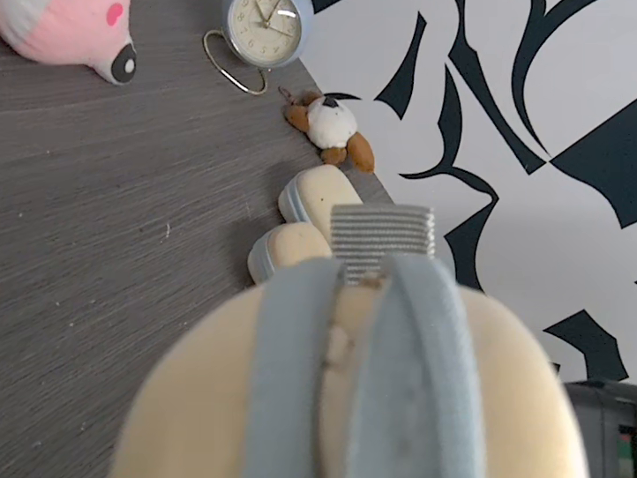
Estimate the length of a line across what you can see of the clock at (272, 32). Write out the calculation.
Actual span ≈ 8.0 cm
Edge pixels: (223, 8), (301, 47)
Span in the image = √((301 − 223)² + (47 − 8)²) = 87 px
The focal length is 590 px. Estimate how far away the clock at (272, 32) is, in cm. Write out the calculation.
Distance = focal length × actual span / span in the image = 590 × 8.0 / 87 = 54.3 cm
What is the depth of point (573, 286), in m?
0.722
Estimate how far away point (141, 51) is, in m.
0.515
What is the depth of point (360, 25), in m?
0.738
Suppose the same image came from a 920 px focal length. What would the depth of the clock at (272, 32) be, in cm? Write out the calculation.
Distance = focal length × actual span / span in the image = 920 × 8.0 / 87 = 84.6 cm
